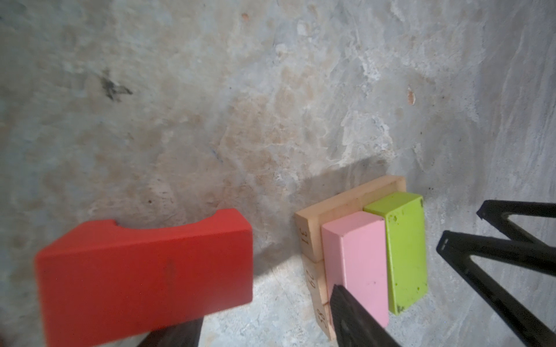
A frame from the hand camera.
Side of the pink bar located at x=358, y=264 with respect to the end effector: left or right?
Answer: right
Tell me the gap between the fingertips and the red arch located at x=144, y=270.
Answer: 56mm
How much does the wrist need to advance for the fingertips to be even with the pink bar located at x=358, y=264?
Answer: 8mm
